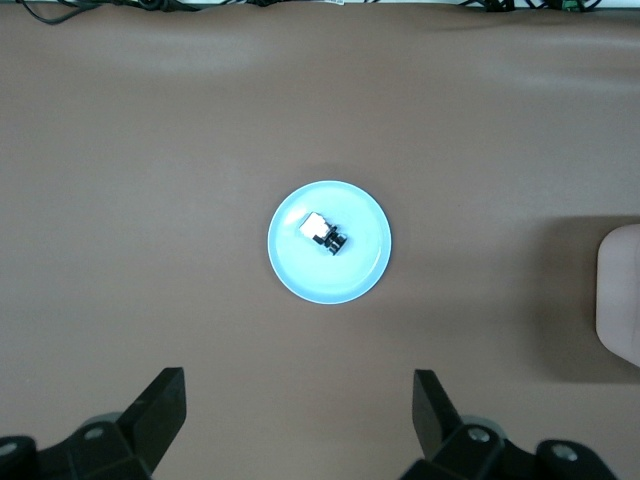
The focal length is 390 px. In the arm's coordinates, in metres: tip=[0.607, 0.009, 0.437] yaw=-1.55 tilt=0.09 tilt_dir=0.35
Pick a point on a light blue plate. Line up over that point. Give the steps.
Light blue plate: at (321, 277)
Spot straight below the gripper: (325, 284)
Gap right in the image ≈ -0.007 m
Gap up in the image ≈ 0.010 m
Image right, in the arm's axes = (cos(yaw), sin(yaw)) = (cos(-1.55), sin(-1.55)) = (0.021, -1.000)
Image up, in the arm's axes = (-sin(yaw), cos(yaw)) = (1.000, 0.021)
Move = gap right × image right + gap up × image up = -0.007 × (0.021, -1.000) + 0.010 × (1.000, 0.021) = (0.010, 0.007) m
Goal = tip + move = (0.607, 0.009) + (0.010, 0.007) = (0.617, 0.016) m
Length of the move = √(0.010² + 0.007²) = 0.012 m
Lined up before the move (within 0.02 m)? 0.012 < 0.02, so yes
